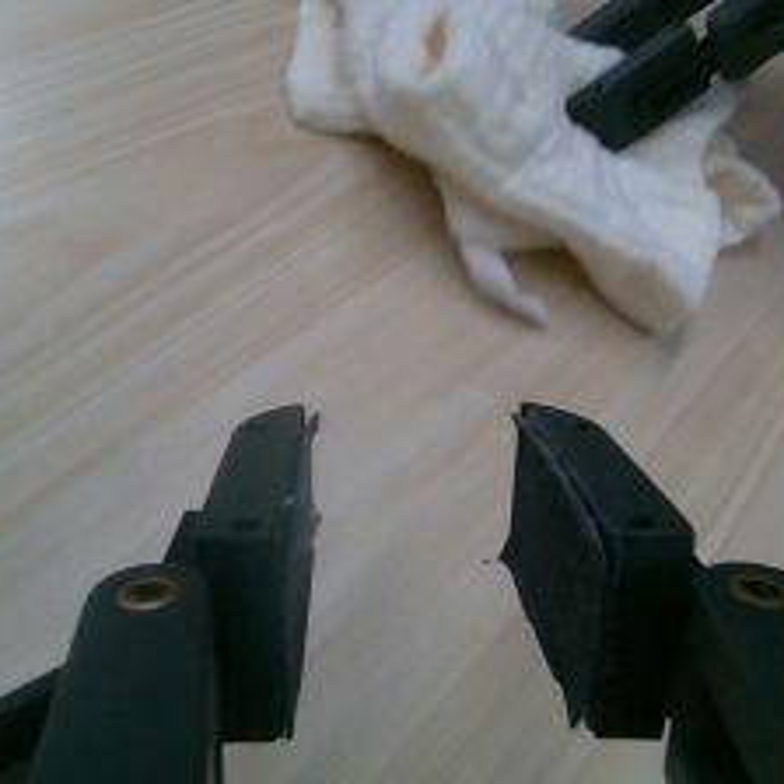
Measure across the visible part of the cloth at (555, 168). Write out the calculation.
Actual size ≈ 15.1 cm
Edge pixels: (294, 43), (720, 247)
Size in pixels = √((720 − 294)² + (247 − 43)²) = 472 px
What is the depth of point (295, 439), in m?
0.094
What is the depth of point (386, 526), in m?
0.166
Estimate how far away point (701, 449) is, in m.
0.194
